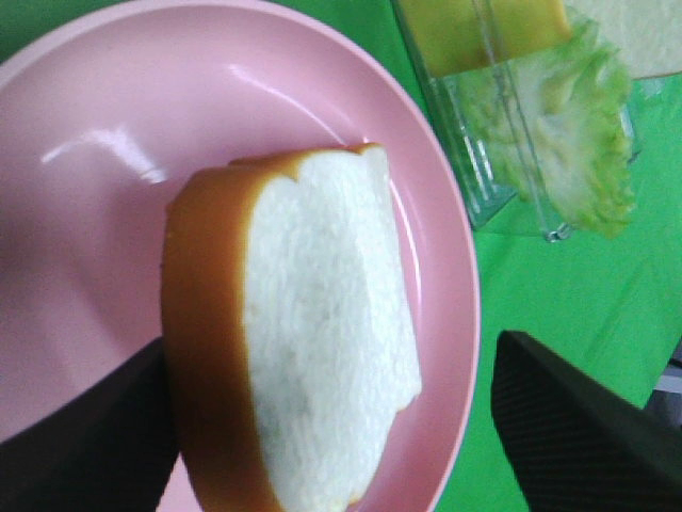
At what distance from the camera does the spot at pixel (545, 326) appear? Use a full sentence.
In camera coordinates, the spot at pixel (545, 326) has a depth of 34.1 cm.
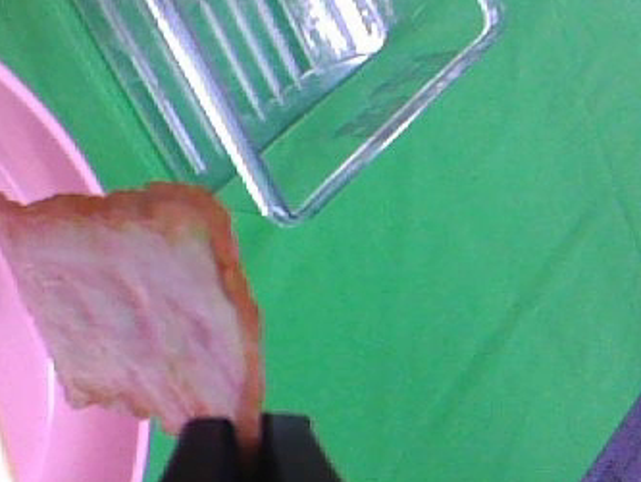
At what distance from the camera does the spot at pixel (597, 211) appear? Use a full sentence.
In camera coordinates, the spot at pixel (597, 211) has a depth of 48.3 cm.
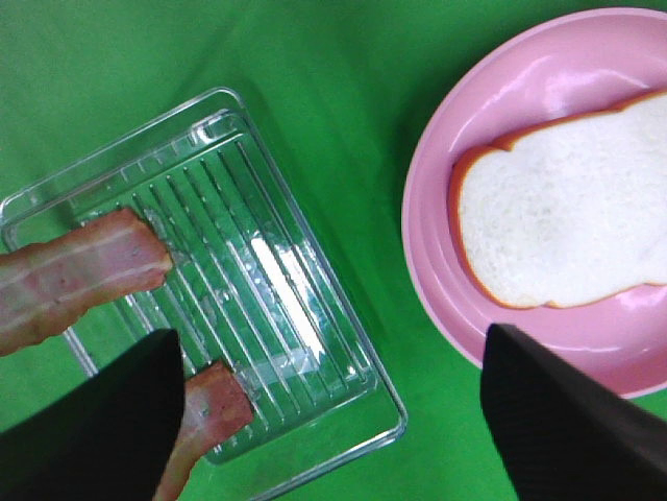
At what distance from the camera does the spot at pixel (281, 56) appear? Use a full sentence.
In camera coordinates, the spot at pixel (281, 56) has a depth of 28.7 cm.
